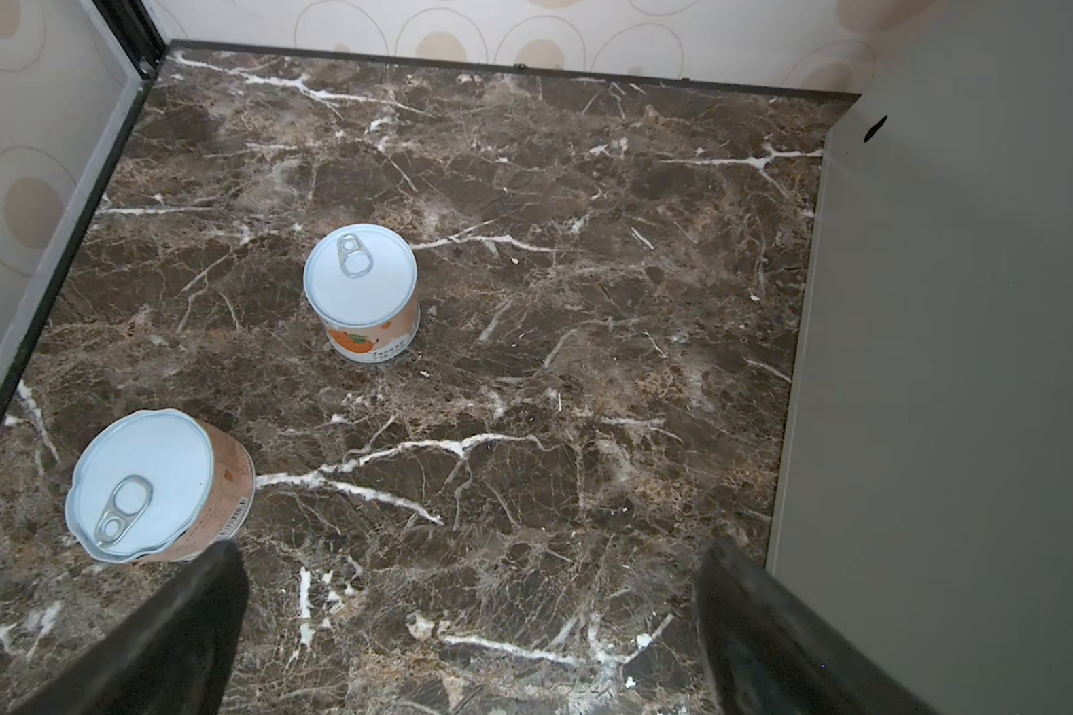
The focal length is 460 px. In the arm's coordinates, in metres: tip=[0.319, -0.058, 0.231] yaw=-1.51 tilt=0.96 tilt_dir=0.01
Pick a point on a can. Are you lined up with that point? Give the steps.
Can: at (359, 271)
Spot straight below the gripper: (441, 571)
Offset right in the image ≈ -0.059 m
Offset up in the image ≈ 0.168 m
Image right, in the arm's axes = (cos(yaw), sin(yaw)) = (cos(-1.51), sin(-1.51)) = (0.061, -0.998)
Image up, in the arm's axes = (-sin(yaw), cos(yaw)) = (0.998, 0.061)
Move = offset right * image right + offset up * image up = -0.059 * (0.061, -0.998) + 0.168 * (0.998, 0.061) = (0.164, 0.069) m
Target = tip + move = (0.319, -0.058) + (0.164, 0.069) = (0.483, 0.011) m
Length of the move = sqrt(0.164^2 + 0.069^2) = 0.178 m
Lined up (within 0.02 m)? 0.178 >= 0.02, so no
